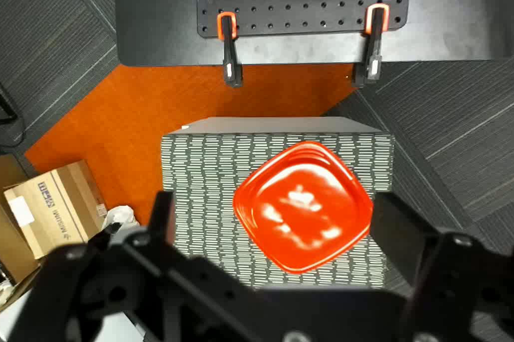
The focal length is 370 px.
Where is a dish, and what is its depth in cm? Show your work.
Pixel: (304, 208)
Opposite edges: (256, 246), (351, 171)
Size in pixels = sqrt((351 - 256)^2 + (246 - 171)^2) = 121 px
Real size: about 25.9 cm
Depth = focal length * real size / size in pixels = 370 * 25.9 / 121 = 79.2 cm
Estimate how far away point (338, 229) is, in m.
0.771
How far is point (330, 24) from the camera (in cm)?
58.1
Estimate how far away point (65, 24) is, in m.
1.547
